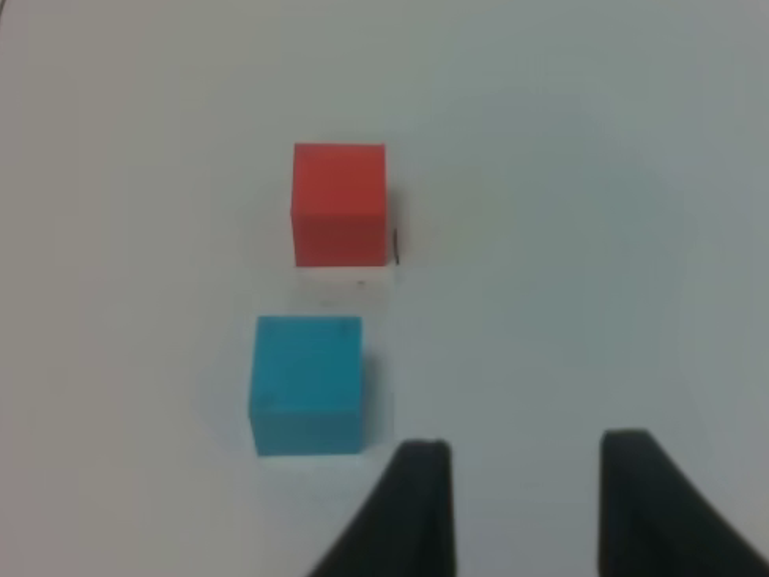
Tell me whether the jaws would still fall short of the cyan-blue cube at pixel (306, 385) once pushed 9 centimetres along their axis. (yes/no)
Yes.
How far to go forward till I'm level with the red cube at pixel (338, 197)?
28.9 centimetres.
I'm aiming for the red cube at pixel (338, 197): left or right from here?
Left.
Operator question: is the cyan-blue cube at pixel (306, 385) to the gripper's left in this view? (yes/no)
Yes.
